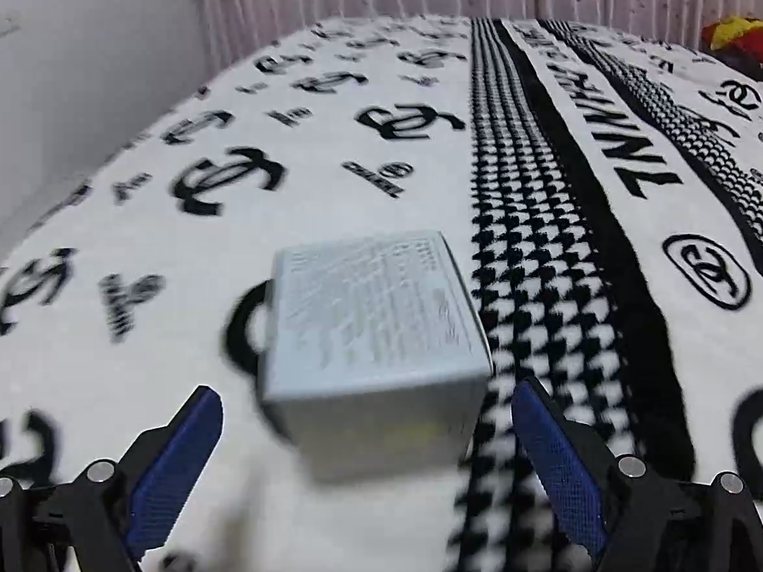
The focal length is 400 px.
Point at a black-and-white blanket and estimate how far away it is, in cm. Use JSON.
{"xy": [299, 144], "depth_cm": 36.0}
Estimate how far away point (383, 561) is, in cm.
11.2
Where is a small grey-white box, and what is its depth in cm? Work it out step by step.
Location: (374, 335)
Edges: (259, 373), (487, 344)
Span in pixels = √((487 - 259)² + (373 - 344)²) = 230 px
True span ≈ 6.1 cm
Depth = focal length · true span / span in pixels = 400 · 6.1 / 230 = 10.6 cm
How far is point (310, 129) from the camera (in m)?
0.387
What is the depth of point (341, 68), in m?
0.581
